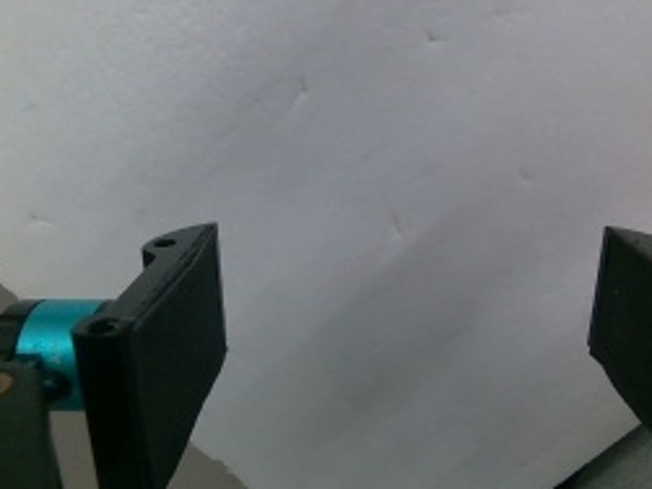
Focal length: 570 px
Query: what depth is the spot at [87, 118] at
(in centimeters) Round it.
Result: About 16 centimeters.
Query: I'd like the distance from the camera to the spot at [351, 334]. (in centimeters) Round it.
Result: Estimated at 16 centimeters.
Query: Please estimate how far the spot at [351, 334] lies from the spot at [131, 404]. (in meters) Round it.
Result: Around 0.10 meters.
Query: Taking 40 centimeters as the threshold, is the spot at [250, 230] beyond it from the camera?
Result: No
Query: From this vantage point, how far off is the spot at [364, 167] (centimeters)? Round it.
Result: It's roughly 15 centimeters from the lens.
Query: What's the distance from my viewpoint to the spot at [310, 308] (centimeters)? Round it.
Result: 16 centimeters from the camera.
